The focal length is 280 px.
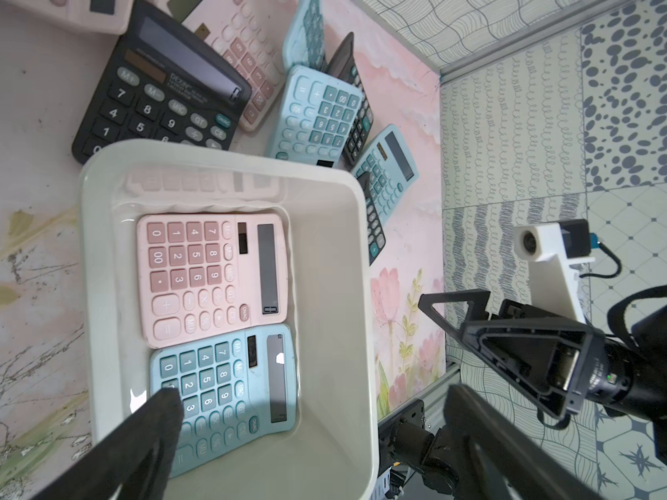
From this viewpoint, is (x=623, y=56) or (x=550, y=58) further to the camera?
(x=550, y=58)

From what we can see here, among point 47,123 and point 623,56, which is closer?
point 47,123

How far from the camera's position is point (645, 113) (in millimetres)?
548

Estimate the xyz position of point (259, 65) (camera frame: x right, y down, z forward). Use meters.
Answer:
(-0.092, -0.212, 0.334)

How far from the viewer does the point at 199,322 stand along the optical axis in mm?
283

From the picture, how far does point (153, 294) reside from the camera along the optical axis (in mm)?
265

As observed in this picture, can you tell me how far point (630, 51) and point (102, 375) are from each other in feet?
2.921

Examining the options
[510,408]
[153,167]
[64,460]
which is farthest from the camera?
[510,408]

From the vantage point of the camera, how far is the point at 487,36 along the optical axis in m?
0.662

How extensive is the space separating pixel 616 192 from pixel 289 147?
2.096 feet

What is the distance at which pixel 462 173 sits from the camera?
772 mm

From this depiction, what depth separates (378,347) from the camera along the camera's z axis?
0.533m

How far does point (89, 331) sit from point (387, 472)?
57.6 centimetres

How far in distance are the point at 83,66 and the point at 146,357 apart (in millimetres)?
255

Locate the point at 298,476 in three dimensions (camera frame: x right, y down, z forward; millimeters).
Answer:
(-36, 211, 281)

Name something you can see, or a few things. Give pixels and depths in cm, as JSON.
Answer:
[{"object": "box", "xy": [92, 260], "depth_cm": 13.1}]

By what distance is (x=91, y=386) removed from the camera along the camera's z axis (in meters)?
0.131

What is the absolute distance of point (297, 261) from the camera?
1.117ft
